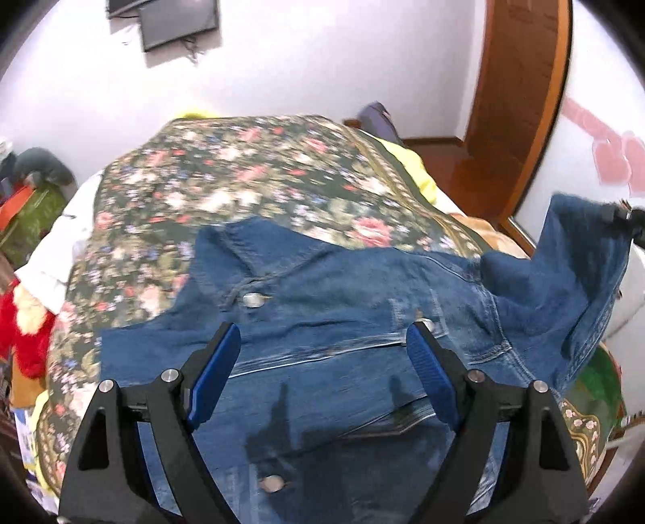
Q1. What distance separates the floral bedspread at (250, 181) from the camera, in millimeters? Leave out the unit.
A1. 355

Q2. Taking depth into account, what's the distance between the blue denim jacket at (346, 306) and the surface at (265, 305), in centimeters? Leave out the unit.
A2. 8.9

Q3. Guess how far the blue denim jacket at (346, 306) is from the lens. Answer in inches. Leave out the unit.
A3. 10.0

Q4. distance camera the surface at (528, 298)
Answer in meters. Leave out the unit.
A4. 0.190

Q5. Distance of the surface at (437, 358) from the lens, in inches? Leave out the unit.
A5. 3.2

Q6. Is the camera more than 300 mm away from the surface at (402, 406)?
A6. no

